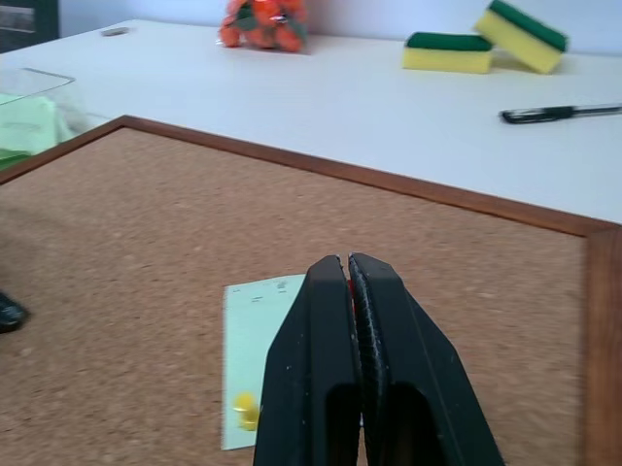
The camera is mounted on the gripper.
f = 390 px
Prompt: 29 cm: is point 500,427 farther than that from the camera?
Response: No

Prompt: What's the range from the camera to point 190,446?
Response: Roughly 12.4 cm

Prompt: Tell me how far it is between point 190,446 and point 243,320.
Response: Roughly 5.2 cm

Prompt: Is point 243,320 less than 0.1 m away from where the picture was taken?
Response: No

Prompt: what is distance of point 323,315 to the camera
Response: Roughly 7.0 cm

